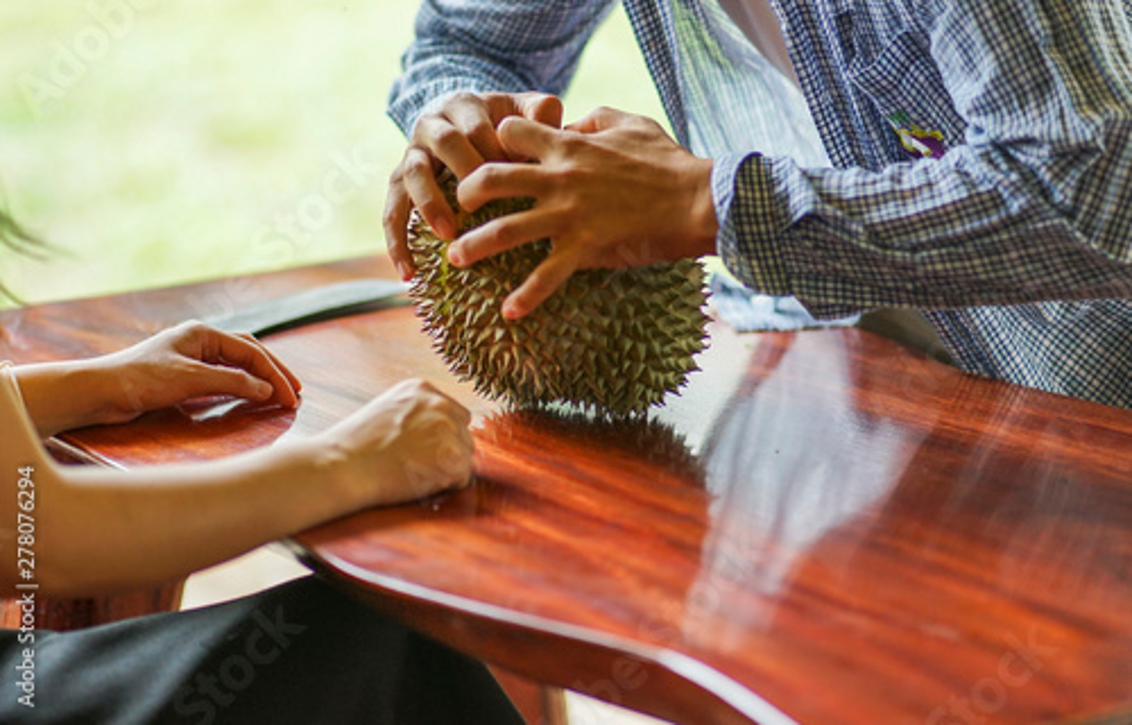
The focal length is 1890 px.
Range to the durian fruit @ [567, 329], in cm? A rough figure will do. approximately 119 cm
